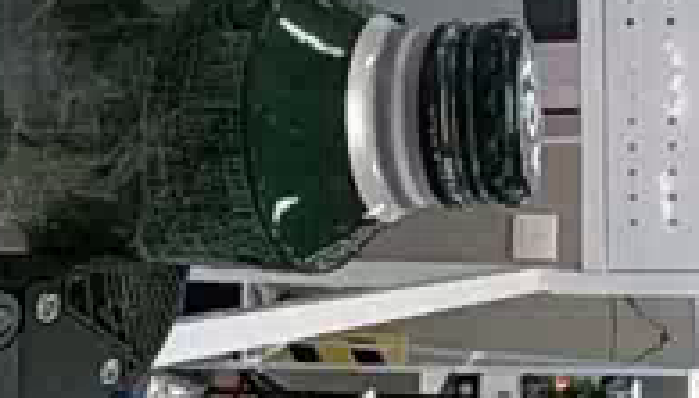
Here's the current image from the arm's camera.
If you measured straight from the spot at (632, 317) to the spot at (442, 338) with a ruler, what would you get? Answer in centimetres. 50.0 cm
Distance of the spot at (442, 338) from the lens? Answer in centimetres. 209.8 cm
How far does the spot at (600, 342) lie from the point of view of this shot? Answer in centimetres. 196.5 cm
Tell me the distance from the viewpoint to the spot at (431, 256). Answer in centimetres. 209.8 cm
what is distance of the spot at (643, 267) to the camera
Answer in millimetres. 478 mm
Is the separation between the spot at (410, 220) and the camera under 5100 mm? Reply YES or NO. YES
